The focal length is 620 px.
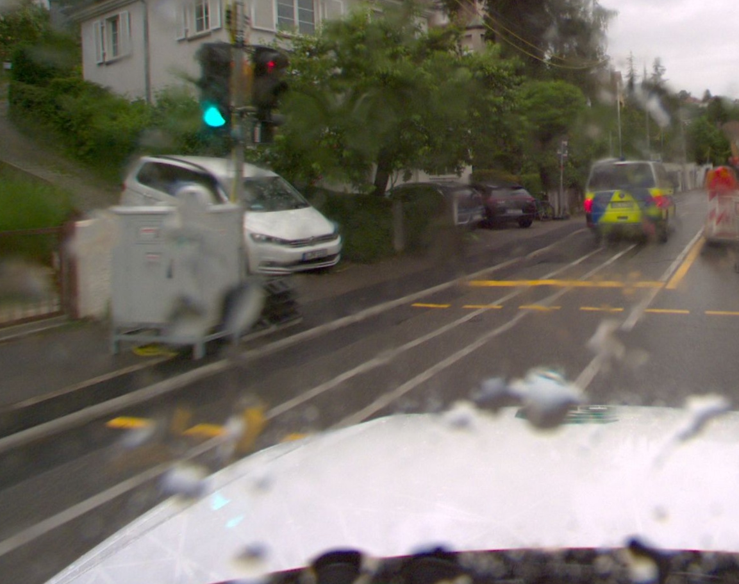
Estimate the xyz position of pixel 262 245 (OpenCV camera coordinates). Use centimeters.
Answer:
(-147, -74, 1036)

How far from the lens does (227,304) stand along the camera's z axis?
6.61 metres

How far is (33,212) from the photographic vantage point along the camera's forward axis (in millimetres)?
10751

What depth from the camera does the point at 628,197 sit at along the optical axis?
41.5 ft

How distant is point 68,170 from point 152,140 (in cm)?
312

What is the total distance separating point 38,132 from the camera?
21.5m

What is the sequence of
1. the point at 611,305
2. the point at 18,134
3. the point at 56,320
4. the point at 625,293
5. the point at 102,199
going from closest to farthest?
the point at 611,305 → the point at 625,293 → the point at 56,320 → the point at 102,199 → the point at 18,134

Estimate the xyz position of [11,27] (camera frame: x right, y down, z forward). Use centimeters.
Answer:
(-2148, -1672, 4500)

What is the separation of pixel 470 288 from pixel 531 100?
17709 mm

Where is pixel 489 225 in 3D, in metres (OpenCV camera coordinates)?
(3.92, -2.01, 20.12)

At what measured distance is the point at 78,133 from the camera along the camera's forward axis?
19.7 m

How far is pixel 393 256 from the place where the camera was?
12.9m

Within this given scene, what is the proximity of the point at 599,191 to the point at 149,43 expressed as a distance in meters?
17.0

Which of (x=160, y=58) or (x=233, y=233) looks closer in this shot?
(x=233, y=233)

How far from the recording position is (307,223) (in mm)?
11319

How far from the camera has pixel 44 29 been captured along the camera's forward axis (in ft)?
152

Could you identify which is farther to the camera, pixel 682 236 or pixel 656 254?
pixel 682 236

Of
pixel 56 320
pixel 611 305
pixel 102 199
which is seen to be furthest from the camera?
pixel 102 199

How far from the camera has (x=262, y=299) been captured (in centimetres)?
720

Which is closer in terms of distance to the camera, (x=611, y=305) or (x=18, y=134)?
(x=611, y=305)

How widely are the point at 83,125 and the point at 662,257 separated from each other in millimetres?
16250

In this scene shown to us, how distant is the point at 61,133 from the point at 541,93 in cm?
1601

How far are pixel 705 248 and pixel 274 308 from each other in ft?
28.5
